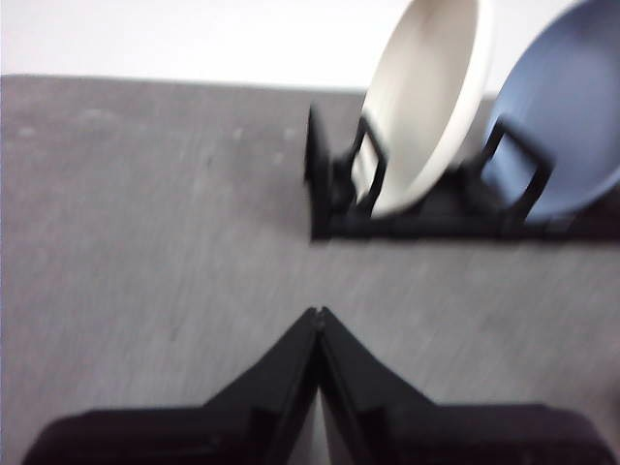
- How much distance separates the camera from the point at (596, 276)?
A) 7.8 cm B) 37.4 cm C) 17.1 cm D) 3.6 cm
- B
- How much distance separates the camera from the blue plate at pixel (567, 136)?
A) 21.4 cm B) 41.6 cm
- B
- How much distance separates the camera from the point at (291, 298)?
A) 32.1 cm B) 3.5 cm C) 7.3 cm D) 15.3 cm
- A
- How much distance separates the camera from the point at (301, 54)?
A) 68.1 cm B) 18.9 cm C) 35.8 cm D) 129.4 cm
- A
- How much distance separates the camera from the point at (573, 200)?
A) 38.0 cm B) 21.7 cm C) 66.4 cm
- A
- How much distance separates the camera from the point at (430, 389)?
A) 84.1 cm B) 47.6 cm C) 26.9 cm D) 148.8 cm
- C
